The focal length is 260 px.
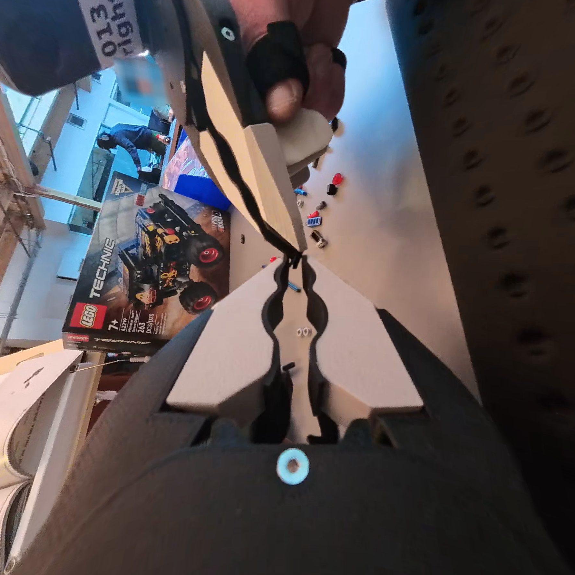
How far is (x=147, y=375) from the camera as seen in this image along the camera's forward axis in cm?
7.2

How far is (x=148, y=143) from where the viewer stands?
9.851 feet

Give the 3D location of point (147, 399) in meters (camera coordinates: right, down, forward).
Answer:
(-0.035, 0.028, 0.066)

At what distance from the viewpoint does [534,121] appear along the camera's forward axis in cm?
10.5

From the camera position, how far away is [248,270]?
38.9 cm

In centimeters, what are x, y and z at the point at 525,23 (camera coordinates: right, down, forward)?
(10.8, -12.0, 11.4)

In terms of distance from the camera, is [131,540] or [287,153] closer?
[131,540]

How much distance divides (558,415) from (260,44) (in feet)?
0.623

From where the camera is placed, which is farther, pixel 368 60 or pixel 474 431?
pixel 368 60

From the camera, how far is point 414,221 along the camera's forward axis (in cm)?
16.6

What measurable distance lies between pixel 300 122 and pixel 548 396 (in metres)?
0.164

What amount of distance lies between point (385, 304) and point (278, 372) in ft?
0.393

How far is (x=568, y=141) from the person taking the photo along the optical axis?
0.094m

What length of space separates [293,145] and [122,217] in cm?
35.0

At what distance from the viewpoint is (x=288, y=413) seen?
239 mm

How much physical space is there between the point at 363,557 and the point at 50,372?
1.538 ft

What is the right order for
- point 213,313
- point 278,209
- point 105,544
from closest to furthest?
point 105,544 < point 213,313 < point 278,209

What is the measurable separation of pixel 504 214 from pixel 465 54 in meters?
0.098

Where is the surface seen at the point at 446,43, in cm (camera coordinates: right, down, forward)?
(9.3, -14.2, 14.7)

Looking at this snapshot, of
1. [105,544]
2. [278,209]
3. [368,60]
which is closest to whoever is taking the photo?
[105,544]

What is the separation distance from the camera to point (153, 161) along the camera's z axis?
319.5cm

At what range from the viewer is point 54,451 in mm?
307

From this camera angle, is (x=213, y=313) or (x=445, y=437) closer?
(x=445, y=437)
